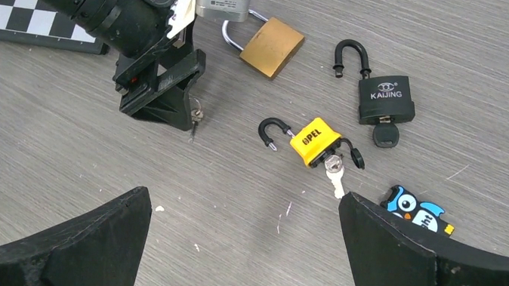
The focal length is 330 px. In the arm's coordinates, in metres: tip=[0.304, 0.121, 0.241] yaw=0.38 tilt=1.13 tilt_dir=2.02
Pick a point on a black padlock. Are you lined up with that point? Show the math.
Black padlock: pixel (386, 105)
Spot straight below the gripper: (277, 221)
Error right in the image ≈ 0.121 m
Error up in the image ≈ 0.121 m
Image right, in the arm's axes = (cos(yaw), sin(yaw)) = (cos(0.38), sin(0.38)) = (0.929, 0.371)
Image up, in the arm's axes = (-sin(yaw), cos(yaw)) = (-0.371, 0.929)
Move = error right × image right + error up × image up = 0.121 × (0.929, 0.371) + 0.121 × (-0.371, 0.929) = (0.068, 0.157) m
New position = tip + move = (0.304, 0.121) + (0.068, 0.157) = (0.372, 0.278) m
Length of the move = √(0.068² + 0.157²) = 0.171 m
Lined up (within 0.02 m)? 0.171 ≥ 0.02, so no
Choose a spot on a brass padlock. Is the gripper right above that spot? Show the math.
Brass padlock: pixel (274, 44)
Spot straight below the gripper: (277, 221)
Error right in the image ≈ 0.001 m
Error up in the image ≈ 0.208 m
Image right, in the arm's axes = (cos(yaw), sin(yaw)) = (cos(0.38), sin(0.38)) = (0.929, 0.371)
Image up, in the arm's axes = (-sin(yaw), cos(yaw)) = (-0.371, 0.929)
Move = error right × image right + error up × image up = 0.001 × (0.929, 0.371) + 0.208 × (-0.371, 0.929) = (-0.076, 0.194) m
New position = tip + move = (0.304, 0.121) + (-0.076, 0.194) = (0.228, 0.315) m
Length of the move = √((-0.076)² + 0.194²) = 0.208 m
Lined up (within 0.02 m)? 0.208 ≥ 0.02, so no
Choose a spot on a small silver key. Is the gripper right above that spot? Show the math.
Small silver key: pixel (334, 167)
Spot straight below the gripper: (277, 221)
Error right in the image ≈ 0.065 m
Error up in the image ≈ 0.058 m
Image right, in the arm's axes = (cos(yaw), sin(yaw)) = (cos(0.38), sin(0.38)) = (0.929, 0.371)
Image up, in the arm's axes = (-sin(yaw), cos(yaw)) = (-0.371, 0.929)
Move = error right × image right + error up × image up = 0.065 × (0.929, 0.371) + 0.058 × (-0.371, 0.929) = (0.039, 0.078) m
New position = tip + move = (0.304, 0.121) + (0.039, 0.078) = (0.343, 0.199) m
Length of the move = √(0.039² + 0.078²) = 0.087 m
Lined up (within 0.02 m)? 0.087 ≥ 0.02, so no
